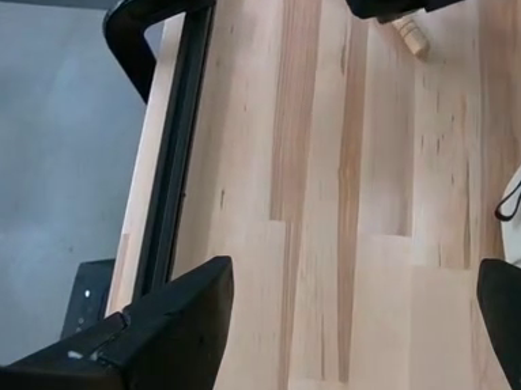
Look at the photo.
The forward distance from the fingertips along the approach axis to the wooden handle at pixel column 414, row 37 is 320 mm.
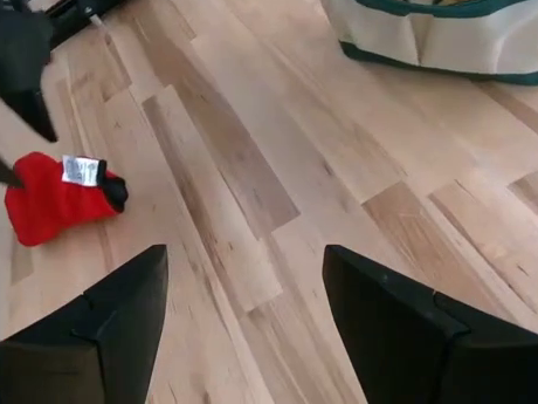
The forward distance from the fingertips along the approach axis to the bag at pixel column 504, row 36 is 174 mm.
